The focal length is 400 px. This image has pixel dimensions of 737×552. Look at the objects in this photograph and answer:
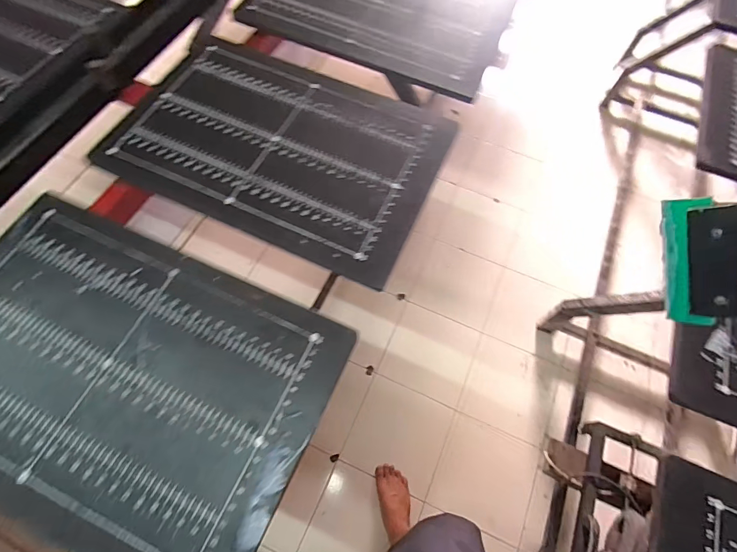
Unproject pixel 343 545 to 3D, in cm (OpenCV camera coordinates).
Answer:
(-7.9, 86.0, 125.9)

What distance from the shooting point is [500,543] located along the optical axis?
49.04 inches

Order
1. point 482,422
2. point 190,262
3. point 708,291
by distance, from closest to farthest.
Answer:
point 708,291 < point 190,262 < point 482,422

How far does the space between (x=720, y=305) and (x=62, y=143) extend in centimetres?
110.2

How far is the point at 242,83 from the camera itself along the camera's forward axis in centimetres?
81.4

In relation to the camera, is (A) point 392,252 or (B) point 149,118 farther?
(B) point 149,118

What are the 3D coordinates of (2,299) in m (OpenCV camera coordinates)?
(-0.563, 0.036, 0.609)

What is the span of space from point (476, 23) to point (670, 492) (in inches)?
40.21

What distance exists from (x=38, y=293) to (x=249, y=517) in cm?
47.1

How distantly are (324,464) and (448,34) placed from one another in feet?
4.34

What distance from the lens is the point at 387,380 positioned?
4.782 ft

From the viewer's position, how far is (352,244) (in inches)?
26.29

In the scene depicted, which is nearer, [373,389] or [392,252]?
[392,252]

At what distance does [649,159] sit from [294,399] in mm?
2324

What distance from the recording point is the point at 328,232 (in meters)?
0.68

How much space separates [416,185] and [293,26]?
0.54m

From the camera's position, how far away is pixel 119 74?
831 millimetres

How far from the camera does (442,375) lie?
1.47 meters

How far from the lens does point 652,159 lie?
2.06 m

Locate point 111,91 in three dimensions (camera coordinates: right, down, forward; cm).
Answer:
(-53.7, -38.6, 82.5)

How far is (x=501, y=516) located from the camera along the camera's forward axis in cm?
127.0

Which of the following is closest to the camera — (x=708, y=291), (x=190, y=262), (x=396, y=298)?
(x=708, y=291)

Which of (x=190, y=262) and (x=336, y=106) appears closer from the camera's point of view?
(x=190, y=262)
